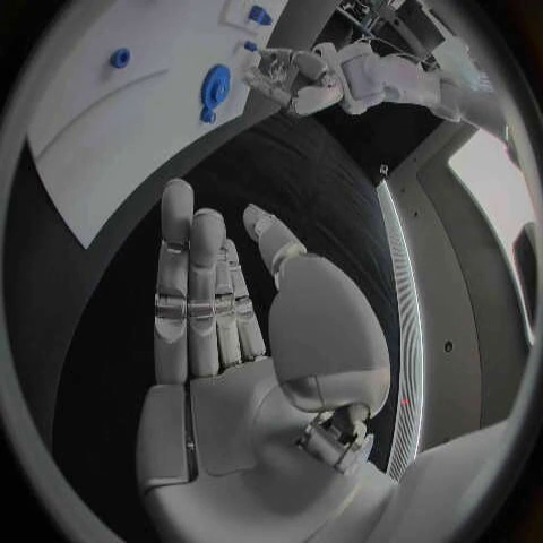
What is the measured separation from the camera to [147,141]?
0.125 meters

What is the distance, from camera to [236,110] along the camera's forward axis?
0.276 m

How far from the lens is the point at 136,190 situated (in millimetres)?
163

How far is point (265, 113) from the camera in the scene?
485mm

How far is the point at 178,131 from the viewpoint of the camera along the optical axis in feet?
0.546

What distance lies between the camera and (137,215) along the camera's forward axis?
18.6cm

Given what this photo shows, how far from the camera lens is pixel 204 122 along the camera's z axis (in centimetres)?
20.9

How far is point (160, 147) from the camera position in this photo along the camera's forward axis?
0.152m
